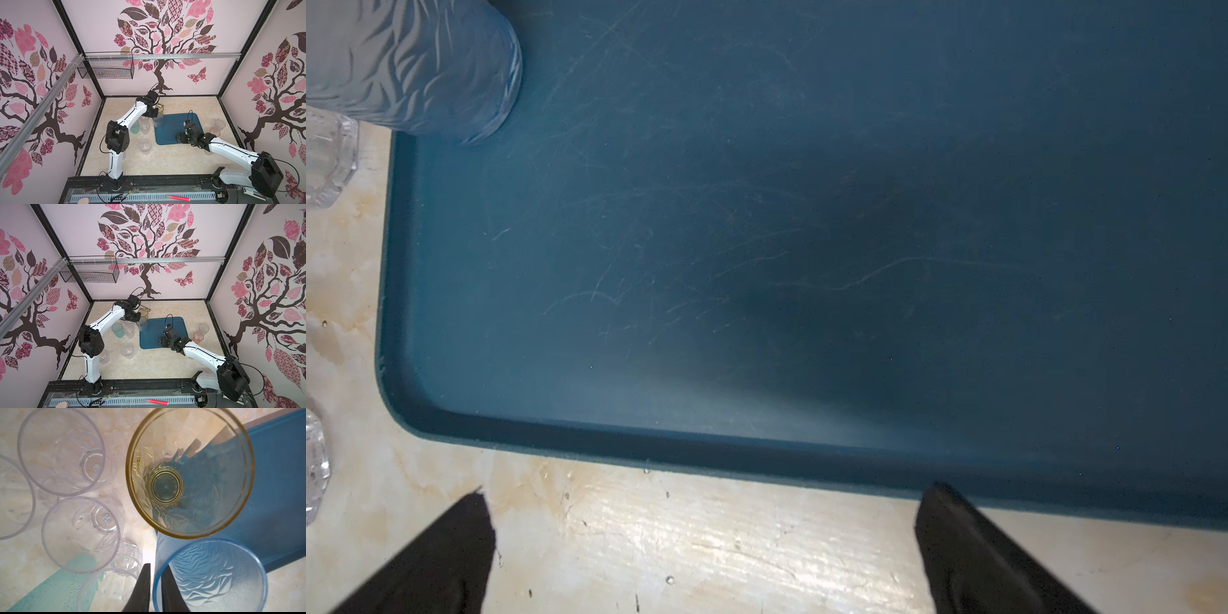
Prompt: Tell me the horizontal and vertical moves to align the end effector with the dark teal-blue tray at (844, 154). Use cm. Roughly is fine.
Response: Right by 5cm; up by 4cm

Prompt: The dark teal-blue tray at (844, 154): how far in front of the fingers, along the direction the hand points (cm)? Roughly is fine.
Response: 10cm

